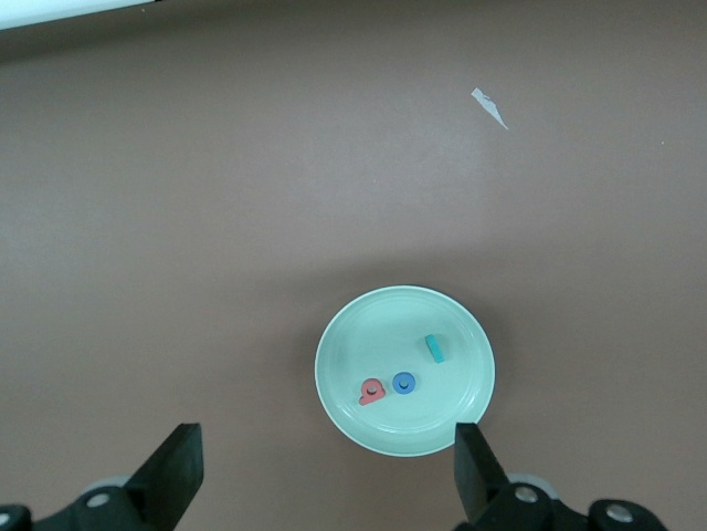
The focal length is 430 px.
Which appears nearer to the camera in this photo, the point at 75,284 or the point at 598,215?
the point at 598,215

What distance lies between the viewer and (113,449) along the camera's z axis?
0.545m

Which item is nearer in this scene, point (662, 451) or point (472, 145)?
point (472, 145)

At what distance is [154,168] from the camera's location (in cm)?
48.8

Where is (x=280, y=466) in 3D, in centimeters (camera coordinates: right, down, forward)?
(-9.6, 24.3, 53.0)

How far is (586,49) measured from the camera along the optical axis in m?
0.434

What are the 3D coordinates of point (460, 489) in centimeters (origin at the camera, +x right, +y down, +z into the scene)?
(3.5, 7.4, 14.3)

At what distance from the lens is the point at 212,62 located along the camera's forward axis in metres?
0.466

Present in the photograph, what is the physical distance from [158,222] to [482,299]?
1.254ft

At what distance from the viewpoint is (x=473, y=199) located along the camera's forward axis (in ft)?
1.526

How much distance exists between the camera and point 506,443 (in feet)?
1.643

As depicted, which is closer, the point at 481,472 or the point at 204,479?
the point at 481,472

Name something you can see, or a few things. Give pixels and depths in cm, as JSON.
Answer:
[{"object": "green plate", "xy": [365, 332], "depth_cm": 49.0}]

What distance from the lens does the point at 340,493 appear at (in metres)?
0.528

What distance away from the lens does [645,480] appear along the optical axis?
49.3 centimetres

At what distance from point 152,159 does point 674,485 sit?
2.320 ft

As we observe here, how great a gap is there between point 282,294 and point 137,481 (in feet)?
1.264

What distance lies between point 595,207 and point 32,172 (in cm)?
64.2
